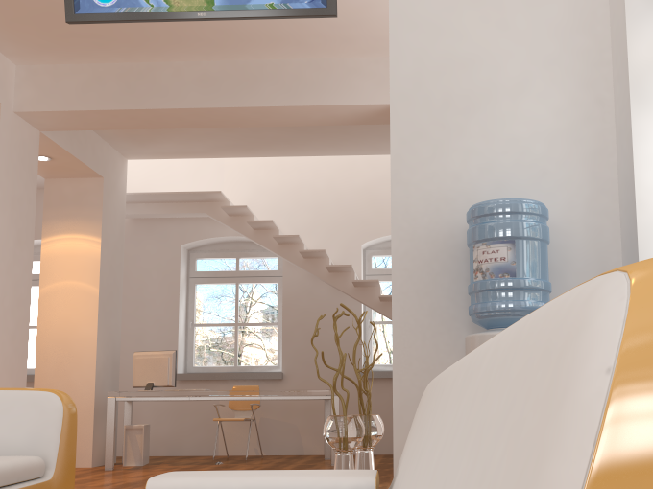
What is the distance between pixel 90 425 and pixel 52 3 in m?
4.35

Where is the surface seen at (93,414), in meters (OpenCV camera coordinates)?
(-2.34, 1.72, 8.72)

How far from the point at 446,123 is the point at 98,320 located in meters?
5.68

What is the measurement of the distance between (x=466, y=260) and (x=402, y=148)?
2.13 ft

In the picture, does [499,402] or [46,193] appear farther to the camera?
[46,193]

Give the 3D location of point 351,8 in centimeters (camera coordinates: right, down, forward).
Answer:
(19, -168, 613)

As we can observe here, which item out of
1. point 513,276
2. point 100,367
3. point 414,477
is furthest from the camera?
point 100,367

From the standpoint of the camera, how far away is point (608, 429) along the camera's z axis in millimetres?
292

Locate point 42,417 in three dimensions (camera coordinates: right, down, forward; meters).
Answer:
(-1.00, 0.61, 3.06)

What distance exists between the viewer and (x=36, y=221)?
11.2 meters

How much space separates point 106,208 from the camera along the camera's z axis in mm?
9227

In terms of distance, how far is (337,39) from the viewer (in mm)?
6658

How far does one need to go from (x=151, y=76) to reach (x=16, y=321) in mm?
2292

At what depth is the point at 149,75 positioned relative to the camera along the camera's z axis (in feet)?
23.4

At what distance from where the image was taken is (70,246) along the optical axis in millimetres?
9081

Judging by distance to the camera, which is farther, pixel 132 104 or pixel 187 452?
pixel 187 452

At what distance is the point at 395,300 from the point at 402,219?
16.0 inches

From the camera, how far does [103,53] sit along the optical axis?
7.00 meters

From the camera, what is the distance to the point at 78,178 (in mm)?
9209

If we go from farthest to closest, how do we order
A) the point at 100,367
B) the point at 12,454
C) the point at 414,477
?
the point at 100,367, the point at 12,454, the point at 414,477

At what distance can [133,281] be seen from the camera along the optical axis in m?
10.9

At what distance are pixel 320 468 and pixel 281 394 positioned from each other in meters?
0.84

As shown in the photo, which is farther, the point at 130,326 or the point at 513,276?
the point at 130,326
